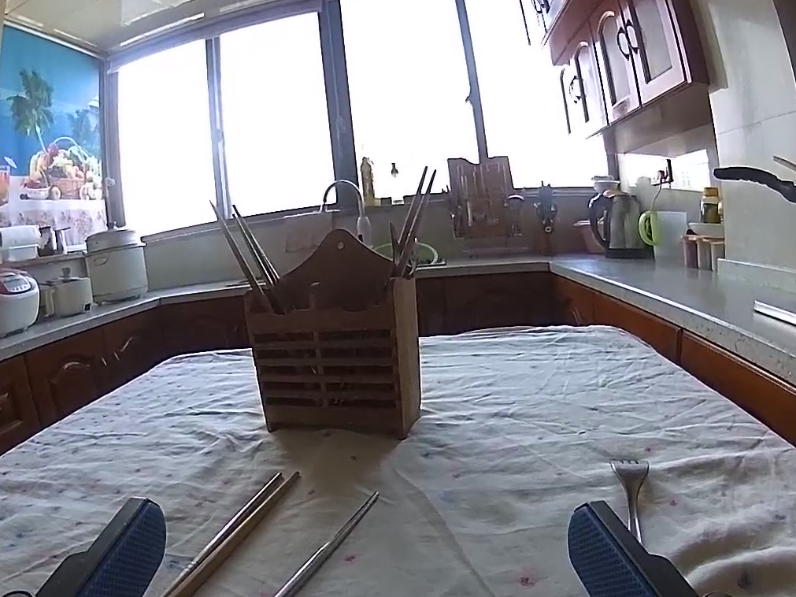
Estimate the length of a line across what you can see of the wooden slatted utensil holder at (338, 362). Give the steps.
Real span ≈ 19.0 cm
Edges: (329, 233), (335, 428)
Apparent span = sqrt((335 - 329)^2 + (428 - 233)^2) = 195 px
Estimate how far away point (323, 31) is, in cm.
205.8
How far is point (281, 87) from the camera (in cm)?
218.9
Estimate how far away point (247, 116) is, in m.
2.254
